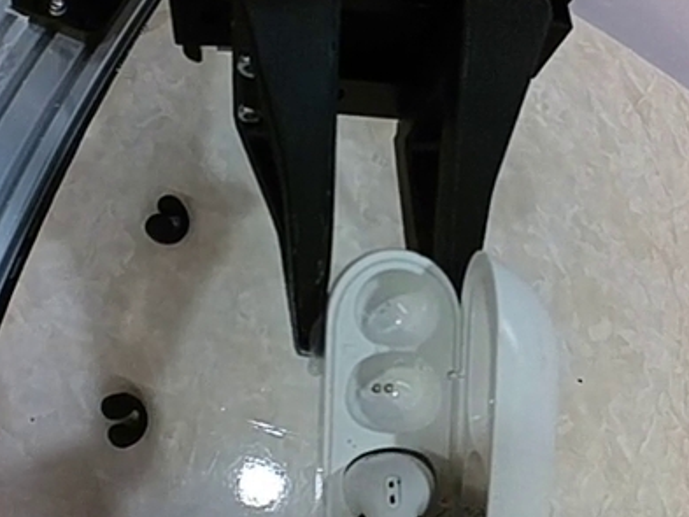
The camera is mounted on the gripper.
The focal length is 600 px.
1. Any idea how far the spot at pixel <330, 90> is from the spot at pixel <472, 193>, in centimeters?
~3.4 centimetres
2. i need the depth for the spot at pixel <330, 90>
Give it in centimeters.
~10.9 centimetres
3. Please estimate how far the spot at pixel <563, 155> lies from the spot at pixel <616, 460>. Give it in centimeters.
~23.7 centimetres
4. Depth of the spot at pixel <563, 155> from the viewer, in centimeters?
~44.6 centimetres
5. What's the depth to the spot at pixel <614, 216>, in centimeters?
~44.6 centimetres
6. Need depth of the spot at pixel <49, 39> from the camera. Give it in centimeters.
~32.5 centimetres
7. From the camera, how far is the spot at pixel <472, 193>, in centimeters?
~11.4 centimetres
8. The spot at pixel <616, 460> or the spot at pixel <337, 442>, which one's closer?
The spot at pixel <337, 442>
